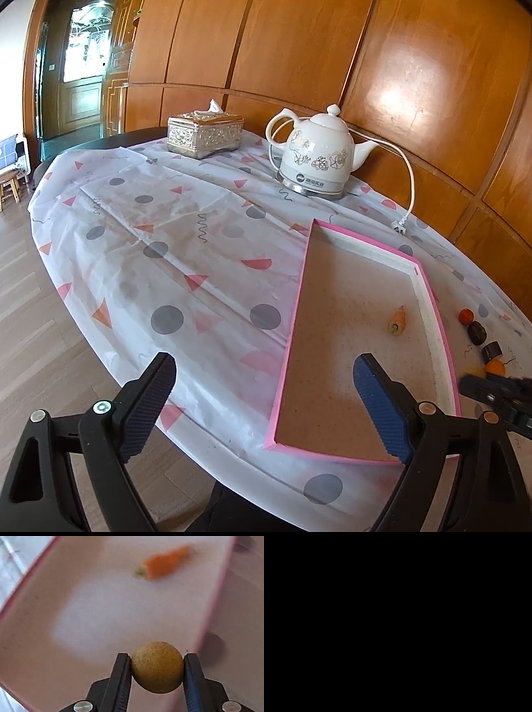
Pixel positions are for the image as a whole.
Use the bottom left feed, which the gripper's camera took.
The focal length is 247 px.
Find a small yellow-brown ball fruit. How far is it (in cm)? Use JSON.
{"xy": [157, 667], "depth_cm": 10.3}
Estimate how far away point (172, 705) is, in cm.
15.6
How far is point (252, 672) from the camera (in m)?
0.172
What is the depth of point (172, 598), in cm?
21.6
